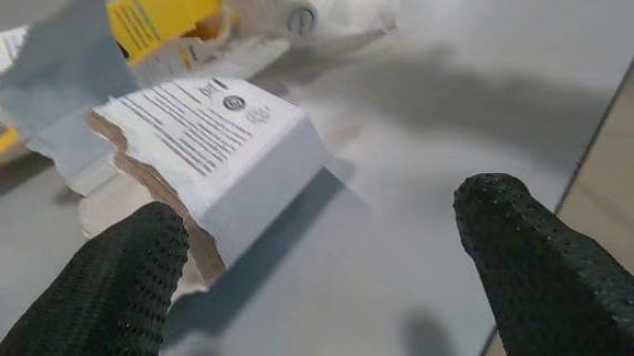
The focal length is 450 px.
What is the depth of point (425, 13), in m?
0.323
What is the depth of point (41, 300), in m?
0.066
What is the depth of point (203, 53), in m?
0.279
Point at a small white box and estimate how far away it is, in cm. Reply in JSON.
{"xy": [211, 149], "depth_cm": 17.8}
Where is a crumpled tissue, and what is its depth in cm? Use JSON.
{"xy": [355, 2], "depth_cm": 30.8}
